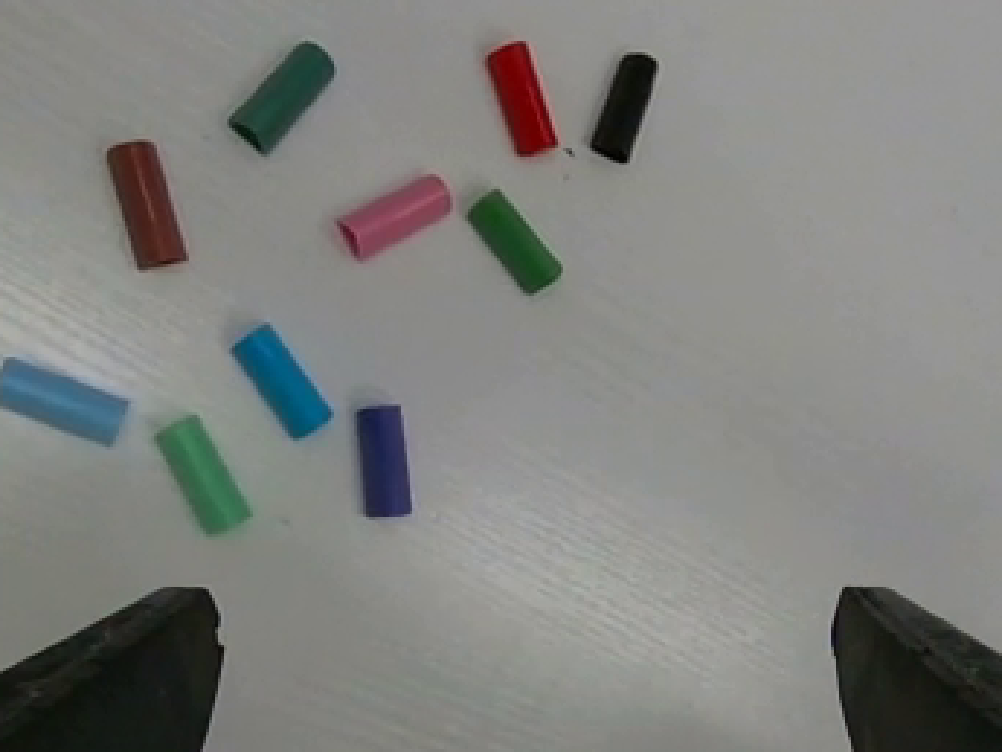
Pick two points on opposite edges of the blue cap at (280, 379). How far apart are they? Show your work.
Real size ≈ 2.9 cm
Edges: (250, 336), (315, 429)
Size in pixels = √((315 − 250)² + (429 − 336)²) = 113 px
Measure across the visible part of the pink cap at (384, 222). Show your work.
Real size ≈ 3.2 cm
Edges: (345, 242), (449, 190)
Size in pixels = √((449 − 345)² + (242 − 190)²) = 116 px
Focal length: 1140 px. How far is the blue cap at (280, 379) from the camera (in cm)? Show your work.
Distance = focal length × real size ÷ size in pixels = 1140 × 2.9 ÷ 113 = 29.3 cm
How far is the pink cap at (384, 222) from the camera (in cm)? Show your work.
Distance = focal length × real size ÷ size in pixels = 1140 × 3.2 ÷ 116 = 31.4 cm
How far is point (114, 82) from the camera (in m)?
0.285
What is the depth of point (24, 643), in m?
0.280
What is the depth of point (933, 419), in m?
0.390
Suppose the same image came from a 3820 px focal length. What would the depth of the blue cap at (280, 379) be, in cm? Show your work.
Distance = focal length × real size ÷ size in pixels = 3820 × 2.9 ÷ 113 = 98.0 cm
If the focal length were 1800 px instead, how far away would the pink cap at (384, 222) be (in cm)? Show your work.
Distance = focal length × real size ÷ size in pixels = 1800 × 3.2 ÷ 116 = 49.7 cm
